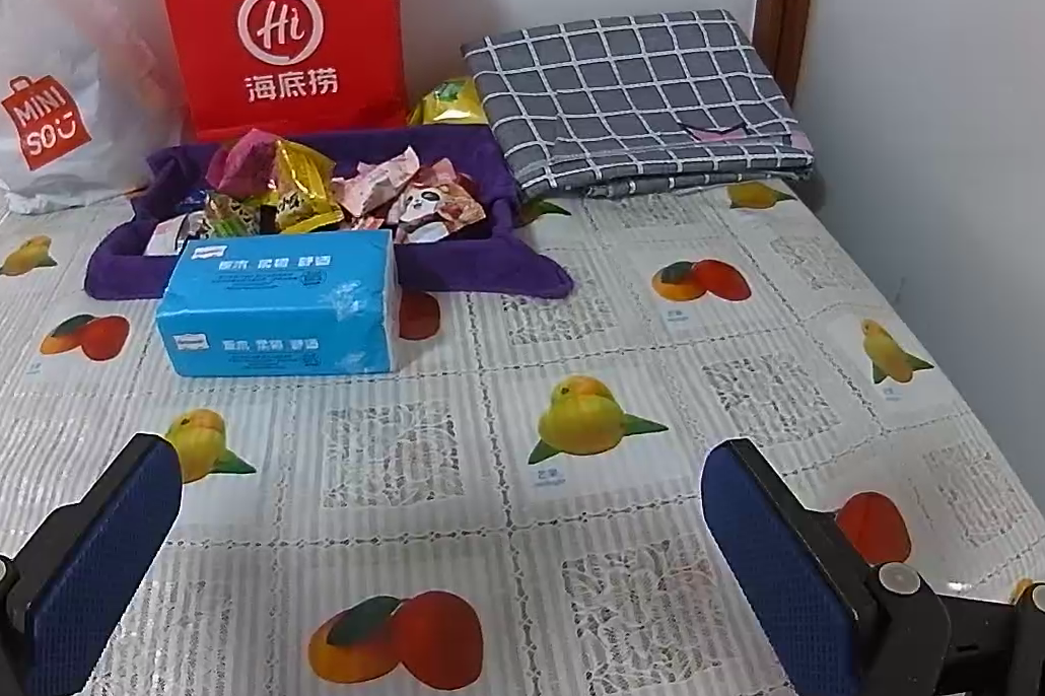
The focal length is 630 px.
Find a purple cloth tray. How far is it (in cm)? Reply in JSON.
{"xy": [127, 269], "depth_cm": 46.4}
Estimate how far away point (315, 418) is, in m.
0.38
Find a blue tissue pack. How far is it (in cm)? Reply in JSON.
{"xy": [281, 301], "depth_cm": 37.8}
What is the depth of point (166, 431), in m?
0.37
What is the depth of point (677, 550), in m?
0.29
